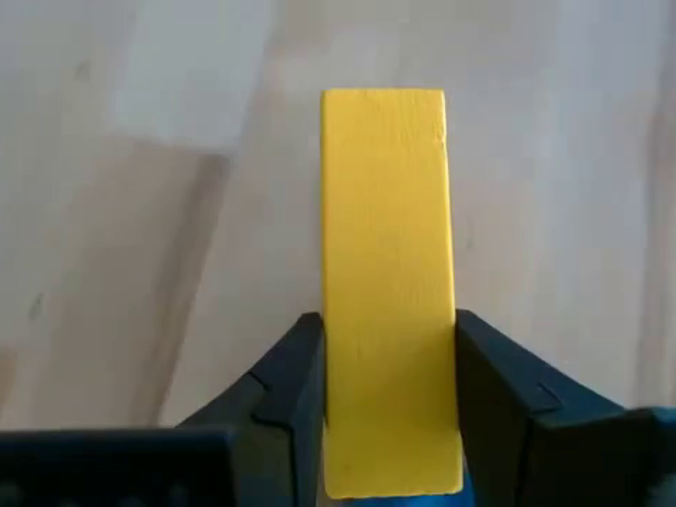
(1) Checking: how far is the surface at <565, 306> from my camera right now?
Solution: Around 12.8 cm
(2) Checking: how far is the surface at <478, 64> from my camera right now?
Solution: Around 14.1 cm
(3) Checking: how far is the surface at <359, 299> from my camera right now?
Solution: Around 9.7 cm
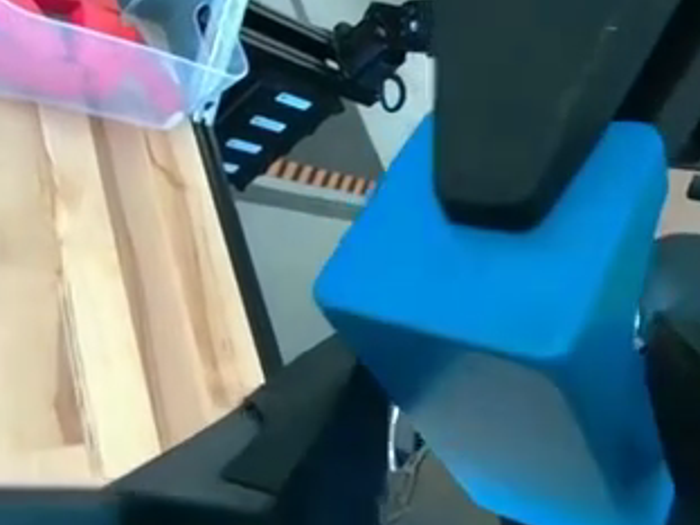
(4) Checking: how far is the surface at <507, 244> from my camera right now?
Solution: Around 7.6 cm
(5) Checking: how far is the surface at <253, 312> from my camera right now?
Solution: Around 56.4 cm
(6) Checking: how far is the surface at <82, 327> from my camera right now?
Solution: Around 45.9 cm
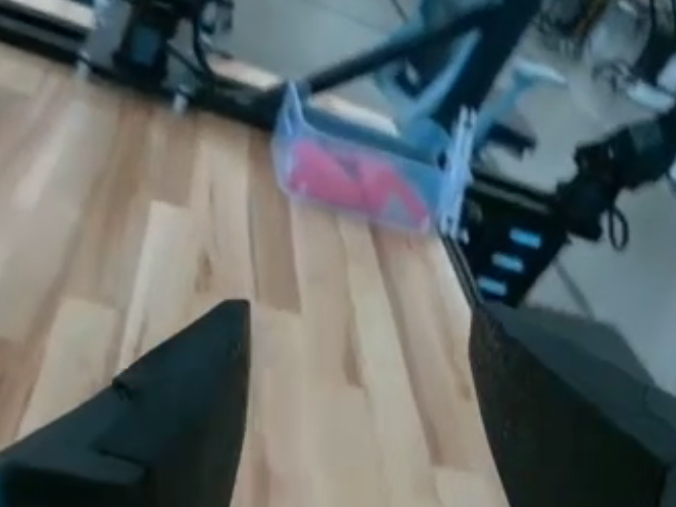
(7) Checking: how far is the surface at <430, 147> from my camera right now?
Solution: Around 77.4 cm
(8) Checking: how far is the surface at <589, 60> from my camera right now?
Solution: Around 493.9 cm
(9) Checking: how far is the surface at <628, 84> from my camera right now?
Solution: Around 488.5 cm
